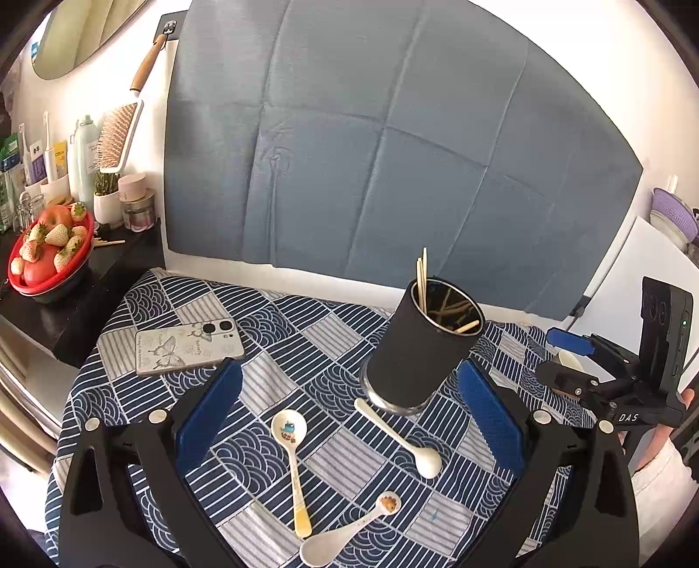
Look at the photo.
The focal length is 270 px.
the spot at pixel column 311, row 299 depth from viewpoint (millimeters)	483
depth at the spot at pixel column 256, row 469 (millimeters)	233
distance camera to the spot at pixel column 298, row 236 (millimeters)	489
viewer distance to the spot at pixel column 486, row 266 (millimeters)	552
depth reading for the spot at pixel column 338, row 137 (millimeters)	381
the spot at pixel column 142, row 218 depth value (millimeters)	381
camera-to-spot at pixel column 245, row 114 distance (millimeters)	345
